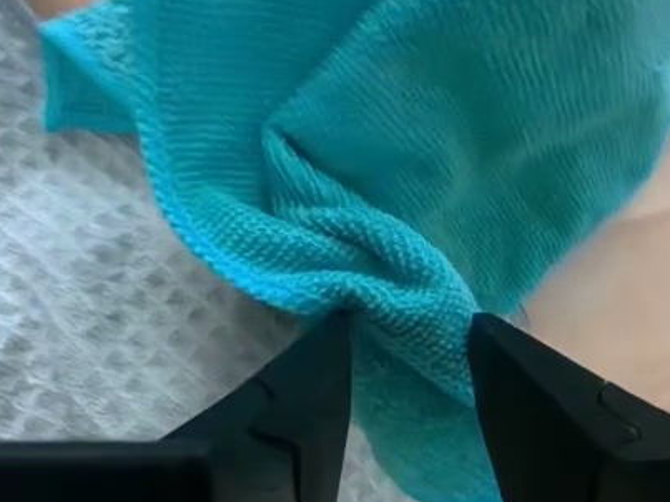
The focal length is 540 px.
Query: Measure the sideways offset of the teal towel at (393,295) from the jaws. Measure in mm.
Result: left by 6 millimeters
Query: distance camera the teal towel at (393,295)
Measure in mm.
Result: 109 millimeters
